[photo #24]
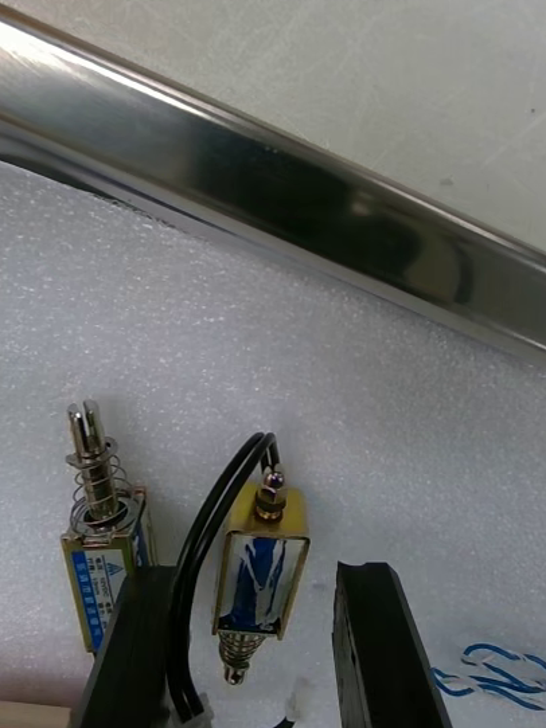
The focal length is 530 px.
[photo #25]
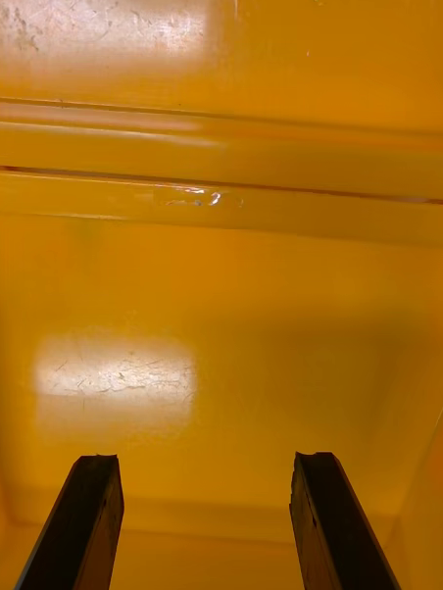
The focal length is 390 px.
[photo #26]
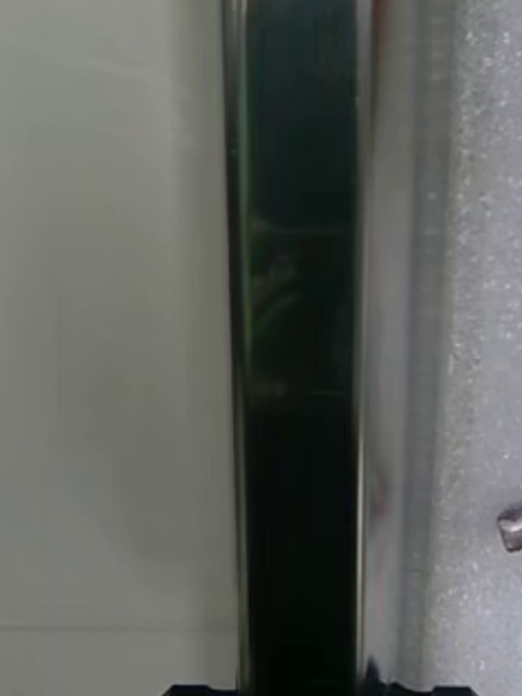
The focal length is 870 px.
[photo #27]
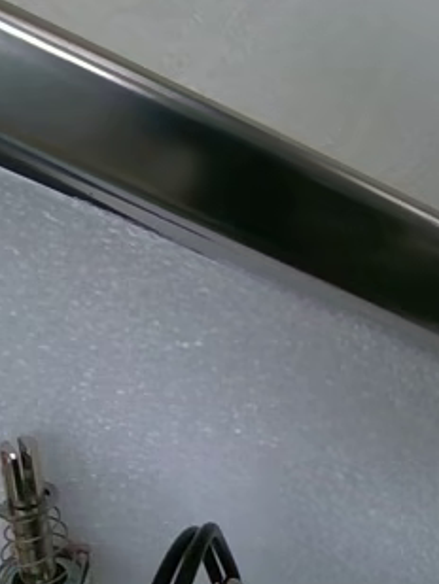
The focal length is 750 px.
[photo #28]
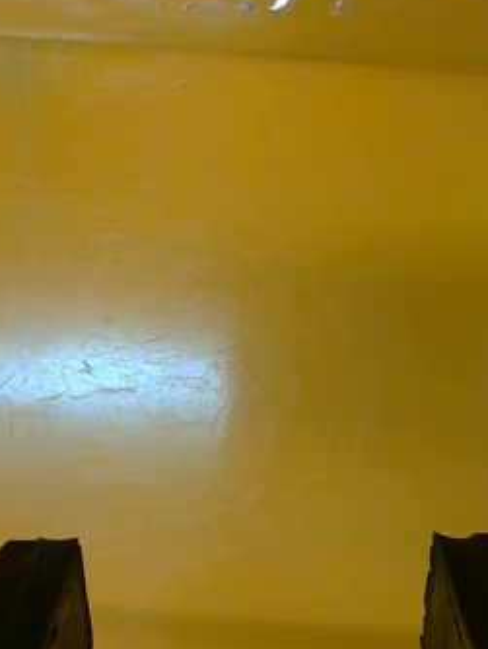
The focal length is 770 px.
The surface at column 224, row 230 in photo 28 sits 21.4 cm from the camera.
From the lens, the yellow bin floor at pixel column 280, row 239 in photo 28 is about 21.5 cm away.
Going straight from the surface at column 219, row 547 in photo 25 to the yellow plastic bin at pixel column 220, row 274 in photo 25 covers 23.0 cm.
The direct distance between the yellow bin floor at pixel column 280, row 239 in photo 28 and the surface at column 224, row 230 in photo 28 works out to 1.6 cm.
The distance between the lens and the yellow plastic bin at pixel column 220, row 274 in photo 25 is 21.2 cm.
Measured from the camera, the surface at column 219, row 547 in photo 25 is 30.6 cm away.
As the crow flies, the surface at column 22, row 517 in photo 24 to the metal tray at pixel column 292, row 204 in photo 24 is 9.2 cm.
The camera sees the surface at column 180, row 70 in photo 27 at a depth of 10.3 cm.
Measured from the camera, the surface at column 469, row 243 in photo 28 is 21.2 cm away.
